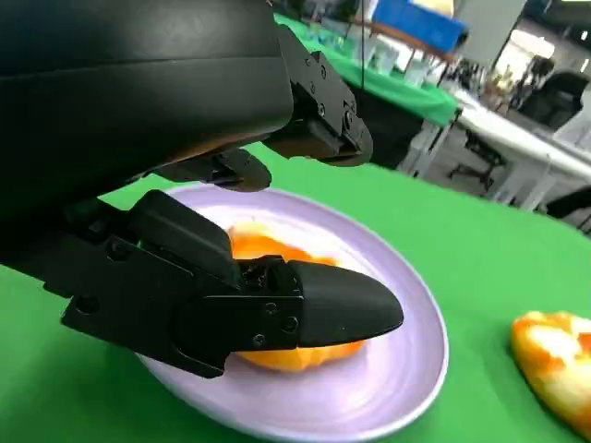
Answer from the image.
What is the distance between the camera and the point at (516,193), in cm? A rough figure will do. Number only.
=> 116
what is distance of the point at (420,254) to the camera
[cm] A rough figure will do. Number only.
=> 34
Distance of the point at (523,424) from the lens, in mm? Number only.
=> 207
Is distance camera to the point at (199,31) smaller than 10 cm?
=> Yes.
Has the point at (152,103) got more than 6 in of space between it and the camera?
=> No.
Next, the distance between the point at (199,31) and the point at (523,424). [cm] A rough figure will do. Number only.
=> 25
